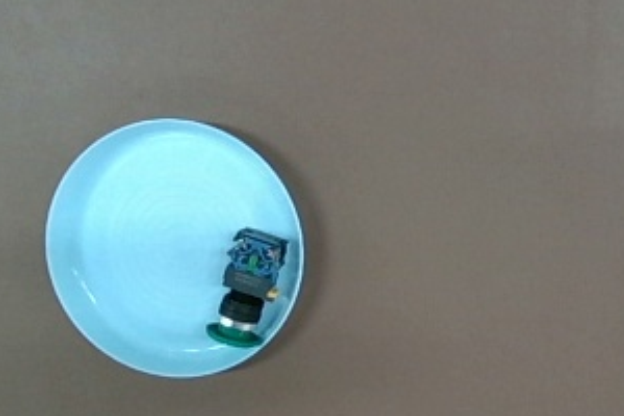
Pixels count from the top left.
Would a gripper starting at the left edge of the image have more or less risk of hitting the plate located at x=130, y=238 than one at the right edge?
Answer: more
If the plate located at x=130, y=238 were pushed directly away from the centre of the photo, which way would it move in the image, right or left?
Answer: left
